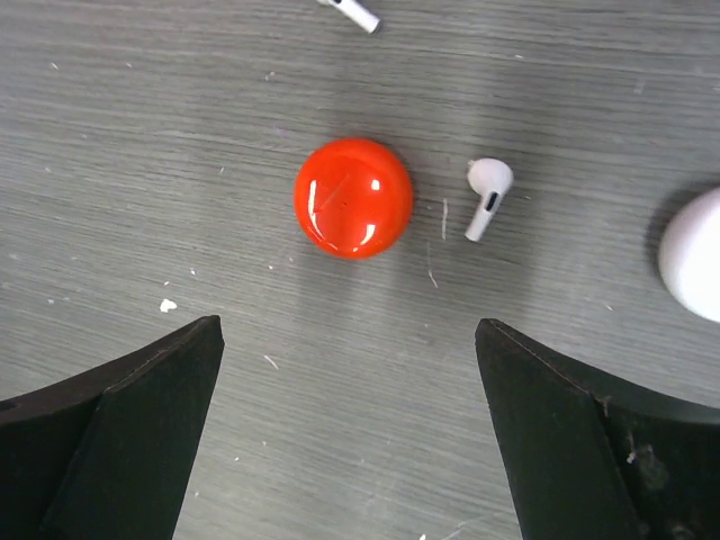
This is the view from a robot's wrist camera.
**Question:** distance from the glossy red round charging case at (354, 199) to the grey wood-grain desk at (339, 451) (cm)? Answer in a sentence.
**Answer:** In the real scene, the glossy red round charging case at (354, 199) and the grey wood-grain desk at (339, 451) are separated by 13.7 cm, point to point.

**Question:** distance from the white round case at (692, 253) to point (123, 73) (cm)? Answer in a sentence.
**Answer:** In the real scene, the white round case at (692, 253) and point (123, 73) are separated by 25.0 cm, point to point.

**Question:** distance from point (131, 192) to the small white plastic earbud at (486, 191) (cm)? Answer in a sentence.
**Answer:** In the real scene, point (131, 192) and the small white plastic earbud at (486, 191) are separated by 17.5 cm, point to point.

